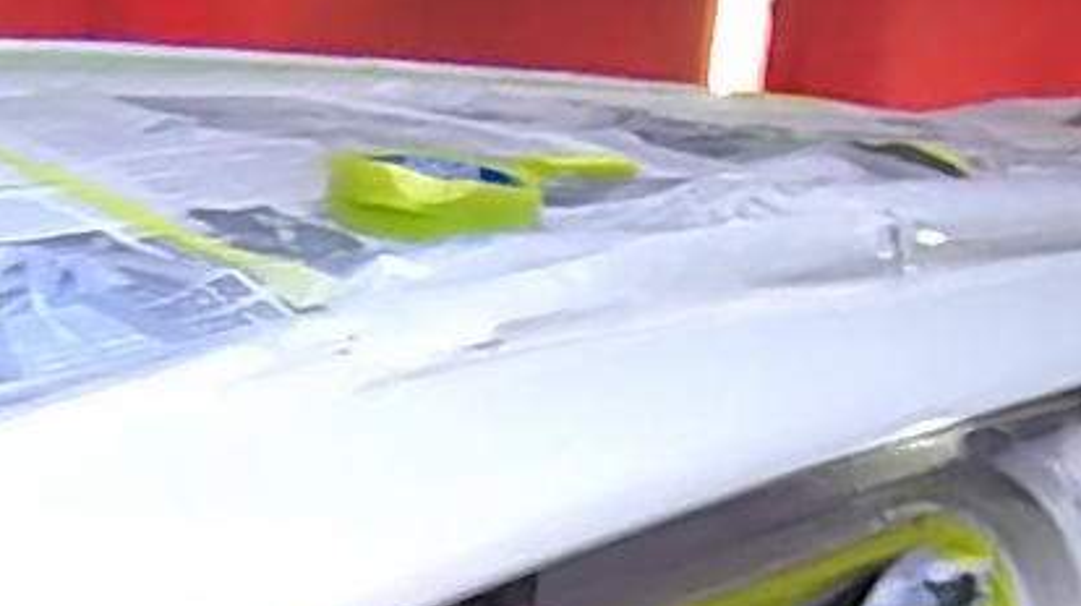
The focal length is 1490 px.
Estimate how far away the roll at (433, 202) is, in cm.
65.0
